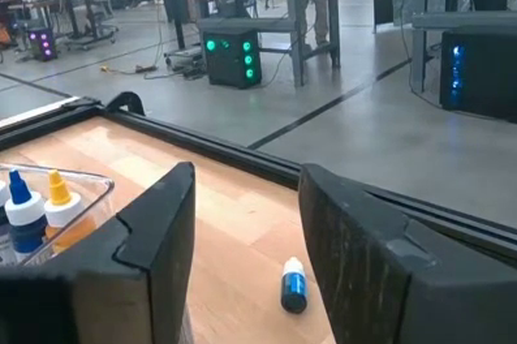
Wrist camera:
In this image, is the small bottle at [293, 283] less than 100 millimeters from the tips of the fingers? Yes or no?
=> no
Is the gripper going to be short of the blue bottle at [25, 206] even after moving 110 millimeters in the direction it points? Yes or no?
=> yes
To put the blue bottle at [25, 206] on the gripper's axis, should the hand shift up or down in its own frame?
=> down
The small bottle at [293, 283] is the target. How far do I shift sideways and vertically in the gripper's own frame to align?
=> right: 55 millimeters / down: 168 millimeters
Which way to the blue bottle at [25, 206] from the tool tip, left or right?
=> left
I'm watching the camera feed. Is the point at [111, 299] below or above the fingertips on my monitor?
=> below
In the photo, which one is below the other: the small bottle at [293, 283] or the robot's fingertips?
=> the small bottle at [293, 283]
